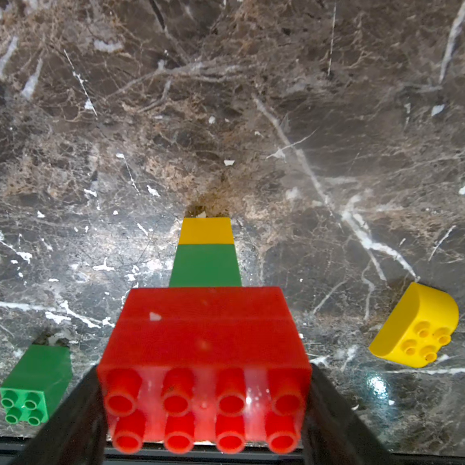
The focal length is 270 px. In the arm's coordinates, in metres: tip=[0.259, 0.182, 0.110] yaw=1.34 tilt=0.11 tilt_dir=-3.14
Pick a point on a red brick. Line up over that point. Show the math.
Red brick: at (203, 331)
Going straight down, the gripper lands at: (207, 379)
Offset right in the picture ≈ -0.002 m
Offset up in the picture ≈ 0.016 m
Picture right, in the arm's axes = (cos(yaw), sin(yaw)) = (cos(1.34), sin(1.34)) = (0.229, 0.973)
Picture up, in the arm's axes = (-sin(yaw), cos(yaw)) = (-0.973, 0.229)
Move = offset right × picture right + offset up × picture up = -0.002 × (0.229, 0.973) + 0.016 × (-0.973, 0.229) = (-0.016, 0.002) m
Target = tip + move = (0.259, 0.182) + (-0.016, 0.002) = (0.243, 0.184) m
Distance to move = √((-0.016)² + 0.002²) = 0.016 m
Lined up already (within 0.02 m)? 0.016 < 0.02, so yes
